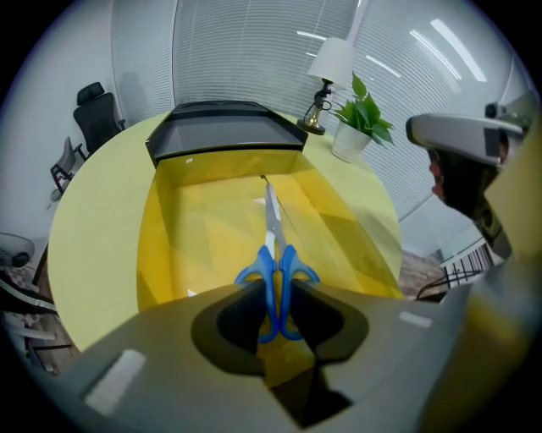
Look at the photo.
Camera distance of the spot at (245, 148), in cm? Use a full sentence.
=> The spot at (245, 148) appears at a camera distance of 15.0 centimeters.
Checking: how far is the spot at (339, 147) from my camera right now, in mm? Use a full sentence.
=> The spot at (339, 147) lies at roughly 316 millimeters from the camera.
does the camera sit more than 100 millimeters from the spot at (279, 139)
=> yes
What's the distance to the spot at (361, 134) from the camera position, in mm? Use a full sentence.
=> The camera sees the spot at (361, 134) at a depth of 252 millimeters.
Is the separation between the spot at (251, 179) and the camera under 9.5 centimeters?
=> no
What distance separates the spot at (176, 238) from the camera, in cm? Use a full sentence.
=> The spot at (176, 238) appears at a camera distance of 11.6 centimeters.
